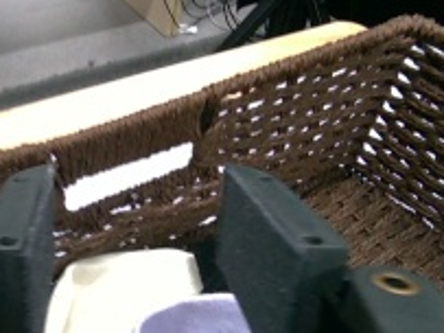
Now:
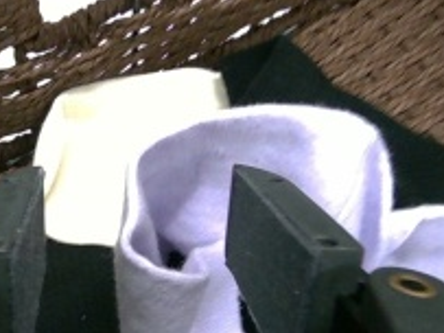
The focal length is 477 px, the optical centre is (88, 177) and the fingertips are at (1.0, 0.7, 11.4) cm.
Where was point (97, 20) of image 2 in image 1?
[104, 211]
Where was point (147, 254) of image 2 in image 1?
out of view
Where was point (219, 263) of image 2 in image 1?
out of view
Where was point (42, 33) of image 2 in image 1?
[64, 220]
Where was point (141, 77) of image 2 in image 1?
[133, 253]
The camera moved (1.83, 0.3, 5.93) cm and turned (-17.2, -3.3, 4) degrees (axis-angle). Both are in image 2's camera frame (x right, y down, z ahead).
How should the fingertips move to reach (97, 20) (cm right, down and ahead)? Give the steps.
Same point in image 1: (104, 211)
Lens distortion: small
With the camera's turn undone = (104, 211) rotated by (17.2, 3.3, -4) degrees = (130, 63)
Disparity in y = 63 - 20 = 43 px
Pixels from centre = 63 - 177 = -114 px
Depth = (focal length × move down - pixels from centre × move ahead) / disparity = (477 × 0.3 - (-114) × 5.93) / 43 = (143.1 - (-676.02)) / 43 = 819.12 / 43 = 19.0 cm
Right of the camera = (x - centre x) × depth / focal length = (97 - 88) × 19.0 / 477 = 0.4 cm
Down from the camera = (y - centre y) × depth / focal length = (20 - 177) × 19.0 / 477 = -6.3 cm
From the fingertips = (right, down, depth) - fingertips = (0.4, -6.3, 19.0) - (1.0, 0.7, 11.4) = (-0.6, -7.0, 7.6) cm
Is that point where the fingertips would close? no
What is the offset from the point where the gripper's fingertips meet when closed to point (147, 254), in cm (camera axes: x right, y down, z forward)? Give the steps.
Same point in image 1: out of view, so can't triangulate
Estimated depth ≈ 11.9 cm
Right of the camera = (x - centre x) × depth / focal length = (147 - 88) × 11.9 / 477 = 1.5 cm
Down from the camera = (y - centre y) × depth / focal length = (254 - 177) × 11.9 / 477 = 1.9 cm
From the fingertips = (right, down, depth) - fingertips = (1.5, 1.9, 11.9) - (1.0, 0.7, 11.4) = (0.5, 1.2, 0.5) cm
Is that point where the fingertips would close? maybe
